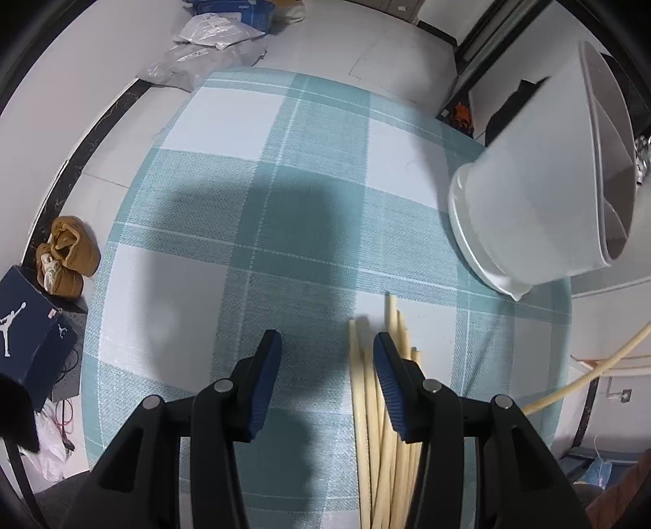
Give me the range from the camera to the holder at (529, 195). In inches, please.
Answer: approximately 3.9 in
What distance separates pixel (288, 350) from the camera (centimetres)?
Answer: approximately 11.3 cm
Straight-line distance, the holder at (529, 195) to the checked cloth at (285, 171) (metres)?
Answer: approximately 0.141 m
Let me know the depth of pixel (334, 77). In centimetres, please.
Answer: approximately 72.6 cm
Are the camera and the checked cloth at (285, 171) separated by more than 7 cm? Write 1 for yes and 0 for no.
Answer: 1
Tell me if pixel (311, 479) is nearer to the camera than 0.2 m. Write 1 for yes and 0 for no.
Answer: 1
